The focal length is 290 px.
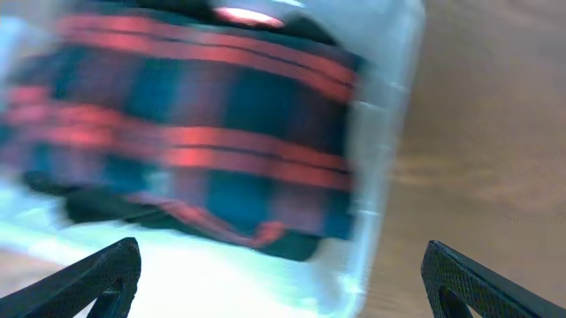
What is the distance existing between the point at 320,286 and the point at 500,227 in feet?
0.751

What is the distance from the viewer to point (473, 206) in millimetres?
348

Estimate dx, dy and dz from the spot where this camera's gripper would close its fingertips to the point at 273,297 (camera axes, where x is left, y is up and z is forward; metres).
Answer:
(0.008, -0.130, 0.243)

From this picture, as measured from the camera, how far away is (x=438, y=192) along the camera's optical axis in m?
0.352

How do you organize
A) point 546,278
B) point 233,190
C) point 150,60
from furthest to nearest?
point 546,278, point 150,60, point 233,190

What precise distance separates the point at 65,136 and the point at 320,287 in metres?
0.297

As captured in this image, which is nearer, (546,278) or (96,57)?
(96,57)

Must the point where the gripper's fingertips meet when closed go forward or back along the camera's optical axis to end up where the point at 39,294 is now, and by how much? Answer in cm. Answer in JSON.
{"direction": "back", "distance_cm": 3.6}

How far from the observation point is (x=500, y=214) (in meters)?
0.346

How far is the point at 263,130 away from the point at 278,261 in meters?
0.198

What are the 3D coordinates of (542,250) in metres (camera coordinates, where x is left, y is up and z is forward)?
(-0.313, -0.111, 0.339)

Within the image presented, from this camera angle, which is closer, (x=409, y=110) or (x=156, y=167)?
(x=156, y=167)

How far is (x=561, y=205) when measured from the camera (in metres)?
0.346

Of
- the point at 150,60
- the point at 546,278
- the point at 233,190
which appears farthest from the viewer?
the point at 546,278

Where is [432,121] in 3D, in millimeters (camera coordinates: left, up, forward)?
(-195, 46, 364)

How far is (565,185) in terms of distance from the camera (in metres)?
0.349

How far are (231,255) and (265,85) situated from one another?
0.725 feet

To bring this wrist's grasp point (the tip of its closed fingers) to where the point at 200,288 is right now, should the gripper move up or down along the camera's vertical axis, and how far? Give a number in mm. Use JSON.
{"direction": "down", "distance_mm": 122}

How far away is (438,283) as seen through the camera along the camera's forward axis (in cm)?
8.7

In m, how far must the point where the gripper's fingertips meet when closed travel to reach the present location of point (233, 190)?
0.115

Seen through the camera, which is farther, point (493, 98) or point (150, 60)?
point (493, 98)

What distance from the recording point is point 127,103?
8.52 inches

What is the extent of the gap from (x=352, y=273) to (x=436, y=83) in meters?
0.264

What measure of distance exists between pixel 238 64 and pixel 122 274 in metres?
0.172

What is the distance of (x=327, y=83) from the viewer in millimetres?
235

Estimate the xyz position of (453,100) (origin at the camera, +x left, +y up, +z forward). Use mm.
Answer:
(-223, 74, 368)

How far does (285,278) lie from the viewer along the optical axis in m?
0.340
